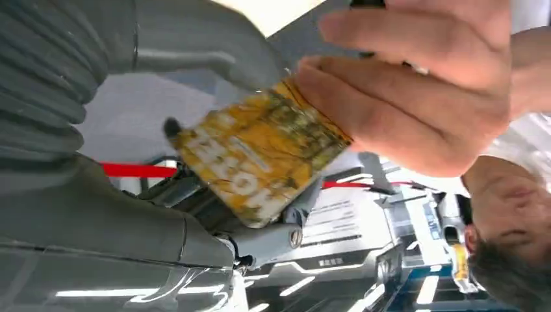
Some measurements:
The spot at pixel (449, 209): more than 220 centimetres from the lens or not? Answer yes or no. No.
